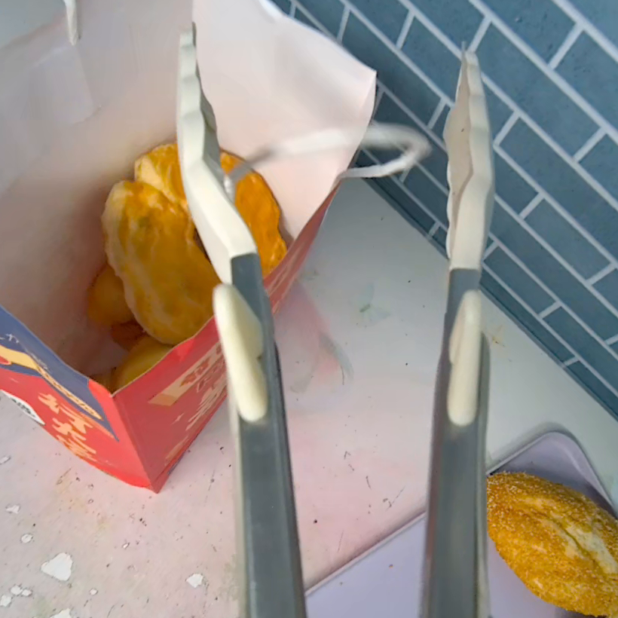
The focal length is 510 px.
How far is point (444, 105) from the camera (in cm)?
48.2
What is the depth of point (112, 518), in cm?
40.8
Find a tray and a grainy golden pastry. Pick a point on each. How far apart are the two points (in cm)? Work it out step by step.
Tray: pixel (365, 602), depth ~ 43.8 cm
Grainy golden pastry: pixel (565, 546), depth ~ 44.2 cm
Difference in the image plane ~ 17.9 cm
Depth difference = 44.2 - 43.8 = 0.4 cm
Straight-line distance = sqrt(difference in the image plane**2 + depth difference**2) = sqrt(17.9**2 + 0.4**2) = 17.9 cm
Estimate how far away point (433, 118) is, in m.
0.50
